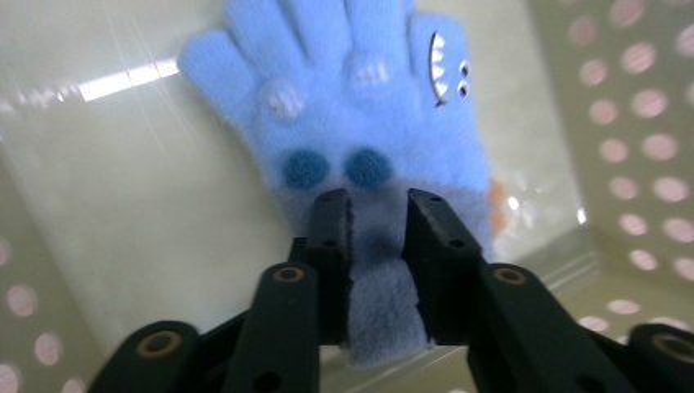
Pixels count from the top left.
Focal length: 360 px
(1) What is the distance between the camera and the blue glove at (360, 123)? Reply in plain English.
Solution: Measured from the camera, the blue glove at (360, 123) is 4.1 in away.
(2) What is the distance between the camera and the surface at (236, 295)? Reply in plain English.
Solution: Measured from the camera, the surface at (236, 295) is 5.2 in away.
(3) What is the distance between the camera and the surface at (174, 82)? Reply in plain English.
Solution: Measured from the camera, the surface at (174, 82) is 4.8 in away.
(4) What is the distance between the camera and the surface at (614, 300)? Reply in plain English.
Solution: Measured from the camera, the surface at (614, 300) is 5.6 in away.
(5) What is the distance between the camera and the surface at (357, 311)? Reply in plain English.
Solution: Measured from the camera, the surface at (357, 311) is 3.8 in away.
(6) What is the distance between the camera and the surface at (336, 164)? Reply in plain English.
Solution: Measured from the camera, the surface at (336, 164) is 3.9 in away.
